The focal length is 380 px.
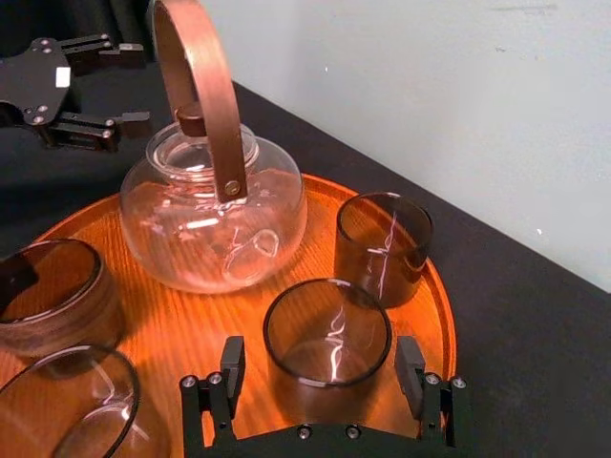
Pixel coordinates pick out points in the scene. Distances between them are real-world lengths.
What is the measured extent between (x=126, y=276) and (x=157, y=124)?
11.28 inches

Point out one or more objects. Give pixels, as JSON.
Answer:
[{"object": "glass", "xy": [327, 334]}]

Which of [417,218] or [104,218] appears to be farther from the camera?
[104,218]

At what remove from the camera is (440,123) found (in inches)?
14.61

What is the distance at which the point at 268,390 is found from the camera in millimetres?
232

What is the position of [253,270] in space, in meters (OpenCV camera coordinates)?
(-0.038, 0.025, 0.263)

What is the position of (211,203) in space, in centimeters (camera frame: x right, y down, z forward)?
(-6.2, -2.0, 24.3)

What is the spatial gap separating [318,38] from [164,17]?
26.7 cm

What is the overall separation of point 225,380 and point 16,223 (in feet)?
1.069

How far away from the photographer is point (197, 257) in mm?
253

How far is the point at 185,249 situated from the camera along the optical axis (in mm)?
252

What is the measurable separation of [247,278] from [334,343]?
0.270ft

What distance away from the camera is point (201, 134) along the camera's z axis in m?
0.256

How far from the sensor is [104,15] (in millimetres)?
818

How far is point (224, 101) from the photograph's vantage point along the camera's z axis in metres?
0.201

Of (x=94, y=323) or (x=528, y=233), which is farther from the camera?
(x=528, y=233)

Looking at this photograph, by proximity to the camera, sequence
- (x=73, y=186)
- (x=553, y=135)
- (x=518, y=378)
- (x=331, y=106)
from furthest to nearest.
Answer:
(x=331, y=106) → (x=73, y=186) → (x=553, y=135) → (x=518, y=378)

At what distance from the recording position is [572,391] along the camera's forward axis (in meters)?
0.236
